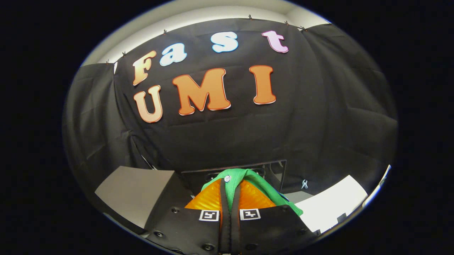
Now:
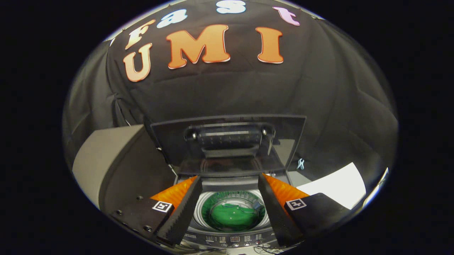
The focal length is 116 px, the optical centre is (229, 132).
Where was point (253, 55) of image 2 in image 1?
[249, 99]
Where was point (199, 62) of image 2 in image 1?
[205, 109]
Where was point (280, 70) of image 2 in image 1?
[274, 108]
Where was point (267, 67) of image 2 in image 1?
[262, 108]
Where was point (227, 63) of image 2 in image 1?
[228, 110]
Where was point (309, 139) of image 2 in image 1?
[308, 162]
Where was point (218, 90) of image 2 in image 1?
[224, 133]
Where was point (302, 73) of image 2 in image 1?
[293, 108]
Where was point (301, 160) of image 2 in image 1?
[304, 181]
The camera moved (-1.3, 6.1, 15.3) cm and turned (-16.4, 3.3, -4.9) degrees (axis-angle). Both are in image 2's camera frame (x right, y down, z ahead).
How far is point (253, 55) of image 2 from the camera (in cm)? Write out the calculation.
In image 1: (249, 99)
Lens distortion: too large to triangulate
Estimated depth: about 52.7 cm
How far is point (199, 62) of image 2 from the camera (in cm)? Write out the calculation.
In image 1: (205, 109)
Lens distortion: too large to triangulate
Estimated depth: about 55.6 cm
